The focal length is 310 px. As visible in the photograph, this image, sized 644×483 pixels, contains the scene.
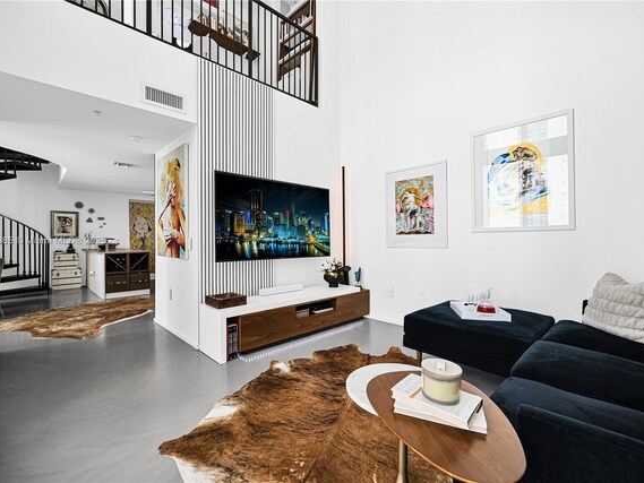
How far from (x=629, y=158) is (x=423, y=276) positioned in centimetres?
203

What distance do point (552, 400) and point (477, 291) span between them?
2061 mm

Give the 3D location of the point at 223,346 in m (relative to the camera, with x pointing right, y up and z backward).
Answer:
(-0.88, -0.94, -2.75)

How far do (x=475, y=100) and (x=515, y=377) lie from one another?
2.80 m

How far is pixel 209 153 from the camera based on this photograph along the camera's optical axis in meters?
3.16

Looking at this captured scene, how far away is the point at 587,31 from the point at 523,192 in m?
1.40

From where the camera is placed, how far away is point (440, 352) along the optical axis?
2391 mm

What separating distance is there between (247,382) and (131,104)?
251cm

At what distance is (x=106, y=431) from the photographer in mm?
1792

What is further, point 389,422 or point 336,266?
point 336,266

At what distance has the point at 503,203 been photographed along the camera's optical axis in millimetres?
3006

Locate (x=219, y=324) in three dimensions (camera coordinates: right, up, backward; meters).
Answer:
(-0.93, -0.74, -2.76)

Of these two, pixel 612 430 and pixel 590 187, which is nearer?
pixel 612 430

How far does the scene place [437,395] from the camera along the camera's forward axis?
110 centimetres

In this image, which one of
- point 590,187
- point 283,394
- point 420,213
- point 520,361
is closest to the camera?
point 520,361

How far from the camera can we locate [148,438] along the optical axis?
172 centimetres

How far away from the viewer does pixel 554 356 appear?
5.51ft

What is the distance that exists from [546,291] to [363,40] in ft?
12.8

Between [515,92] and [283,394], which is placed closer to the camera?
[283,394]

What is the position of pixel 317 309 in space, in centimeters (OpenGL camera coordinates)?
(-5, -79, -356)

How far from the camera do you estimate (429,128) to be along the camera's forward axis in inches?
140

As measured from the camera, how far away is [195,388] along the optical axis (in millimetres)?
2288

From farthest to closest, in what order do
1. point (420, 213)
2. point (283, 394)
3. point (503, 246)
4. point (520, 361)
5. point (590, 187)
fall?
point (420, 213) > point (503, 246) > point (590, 187) > point (283, 394) > point (520, 361)
